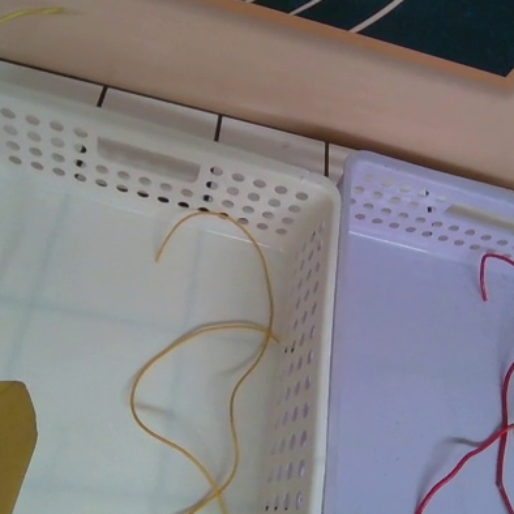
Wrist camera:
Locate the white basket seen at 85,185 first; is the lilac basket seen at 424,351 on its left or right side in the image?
Right.

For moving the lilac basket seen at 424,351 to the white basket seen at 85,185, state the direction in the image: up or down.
Up.

